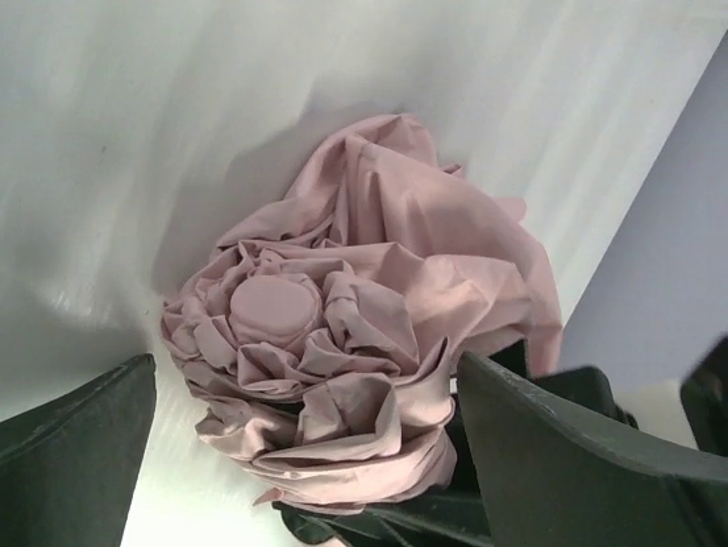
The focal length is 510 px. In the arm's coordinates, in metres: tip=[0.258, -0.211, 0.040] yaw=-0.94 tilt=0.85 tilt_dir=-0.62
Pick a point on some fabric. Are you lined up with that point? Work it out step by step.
Fabric: pixel (346, 339)
Where the gripper would land, going straight down: (301, 357)
Error right in the image ≈ 0.003 m
Error up in the image ≈ 0.014 m
Image right, in the arm's axes = (cos(yaw), sin(yaw)) = (cos(-0.94), sin(-0.94)) = (0.590, -0.808)
Image up, in the arm's axes = (-sin(yaw), cos(yaw)) = (0.808, 0.590)
Move = error right * image right + error up * image up = 0.003 * (0.590, -0.808) + 0.014 * (0.808, 0.590) = (0.013, 0.006) m
Target = tip + move = (0.258, -0.211) + (0.013, 0.006) = (0.271, -0.205) m
Length of the move = sqrt(0.013^2 + 0.006^2) = 0.014 m
Lined up (within 0.02 m)? 0.014 < 0.02, so yes
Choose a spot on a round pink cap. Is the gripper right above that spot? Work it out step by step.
Round pink cap: pixel (274, 306)
Where the gripper would land, going straight down: (301, 357)
Error right in the image ≈ -0.005 m
Error up in the image ≈ 0.020 m
Image right, in the arm's axes = (cos(yaw), sin(yaw)) = (cos(-0.94), sin(-0.94)) = (0.590, -0.808)
Image up, in the arm's axes = (-sin(yaw), cos(yaw)) = (0.808, 0.590)
Move = error right * image right + error up * image up = -0.005 * (0.590, -0.808) + 0.020 * (0.808, 0.590) = (0.013, 0.016) m
Target = tip + move = (0.258, -0.211) + (0.013, 0.016) = (0.271, -0.195) m
Length of the move = sqrt(0.013^2 + 0.016^2) = 0.021 m
Lined up (within 0.02 m)? 0.021 >= 0.02, so no
